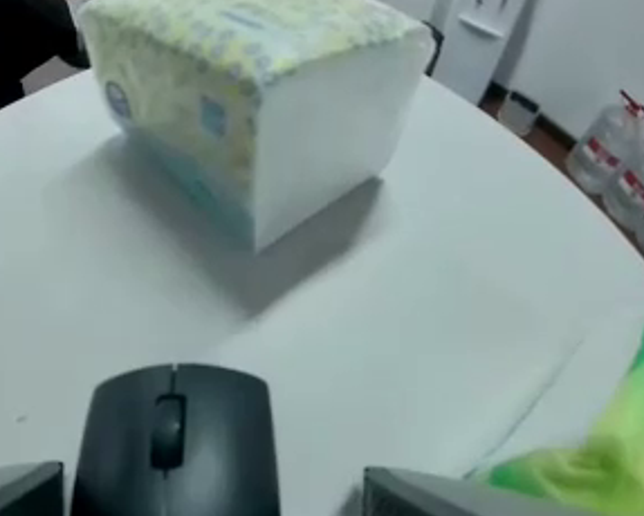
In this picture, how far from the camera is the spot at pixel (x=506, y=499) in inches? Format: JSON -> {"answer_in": 2.9}
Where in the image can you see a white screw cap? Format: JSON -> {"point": null}
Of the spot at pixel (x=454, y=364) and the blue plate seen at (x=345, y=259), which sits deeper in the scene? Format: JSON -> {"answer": null}
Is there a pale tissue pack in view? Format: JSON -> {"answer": true}
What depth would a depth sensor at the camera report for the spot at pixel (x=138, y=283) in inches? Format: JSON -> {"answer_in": 4.9}
